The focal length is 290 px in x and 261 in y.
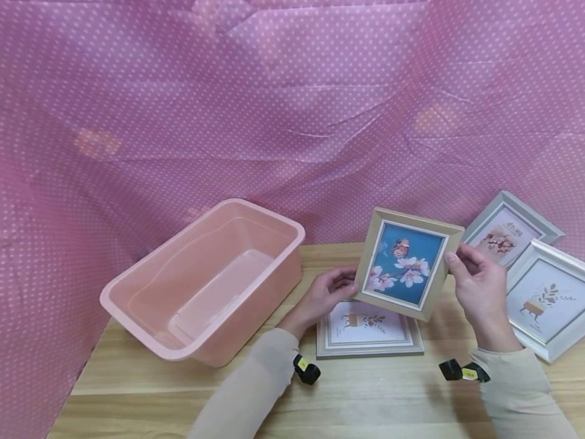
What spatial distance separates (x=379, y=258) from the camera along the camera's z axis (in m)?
0.50

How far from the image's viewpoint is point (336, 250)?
746 millimetres

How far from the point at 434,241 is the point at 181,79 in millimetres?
488

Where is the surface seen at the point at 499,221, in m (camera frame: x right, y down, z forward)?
(0.432, 0.004, 0.569)

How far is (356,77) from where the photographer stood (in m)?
0.43

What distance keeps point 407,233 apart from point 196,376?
0.48 metres

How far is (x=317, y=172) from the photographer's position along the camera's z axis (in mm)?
573

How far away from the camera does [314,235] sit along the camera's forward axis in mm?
742

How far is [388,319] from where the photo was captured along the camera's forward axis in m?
0.58

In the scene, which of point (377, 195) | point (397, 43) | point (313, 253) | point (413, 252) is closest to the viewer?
point (397, 43)

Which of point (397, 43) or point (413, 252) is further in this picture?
point (413, 252)

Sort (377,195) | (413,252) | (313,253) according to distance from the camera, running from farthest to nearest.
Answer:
(313,253)
(377,195)
(413,252)

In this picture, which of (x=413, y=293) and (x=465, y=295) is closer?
(x=465, y=295)

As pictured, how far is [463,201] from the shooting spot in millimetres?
620

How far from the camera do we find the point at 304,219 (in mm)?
685

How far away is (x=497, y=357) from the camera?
35.0 centimetres

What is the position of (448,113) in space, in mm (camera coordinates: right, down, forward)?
(269, -202, 479)

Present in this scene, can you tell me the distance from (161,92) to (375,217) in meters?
0.41

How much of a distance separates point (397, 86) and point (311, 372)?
1.683ft

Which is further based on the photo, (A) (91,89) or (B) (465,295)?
(A) (91,89)

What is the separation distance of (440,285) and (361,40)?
16.67 inches

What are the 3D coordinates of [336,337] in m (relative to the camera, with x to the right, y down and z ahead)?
(0.087, 0.257, 0.570)

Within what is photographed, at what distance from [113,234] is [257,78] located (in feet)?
1.77
